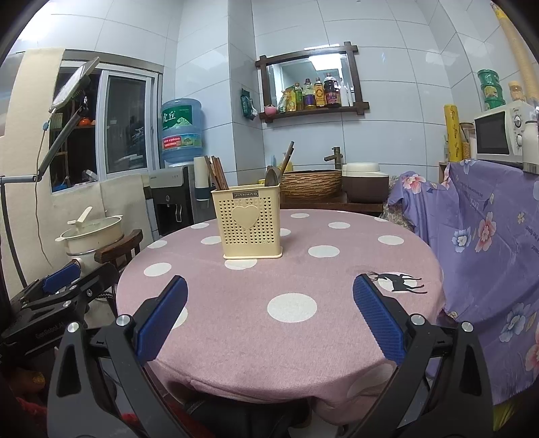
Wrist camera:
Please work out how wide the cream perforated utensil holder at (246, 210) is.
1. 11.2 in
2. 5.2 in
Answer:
2. 5.2 in
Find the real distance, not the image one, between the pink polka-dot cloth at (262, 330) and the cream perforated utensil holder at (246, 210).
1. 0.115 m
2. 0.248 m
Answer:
2. 0.248 m
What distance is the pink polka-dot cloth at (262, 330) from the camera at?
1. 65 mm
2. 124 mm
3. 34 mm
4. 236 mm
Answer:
4. 236 mm
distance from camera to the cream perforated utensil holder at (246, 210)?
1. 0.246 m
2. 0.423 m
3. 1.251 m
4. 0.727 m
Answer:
2. 0.423 m
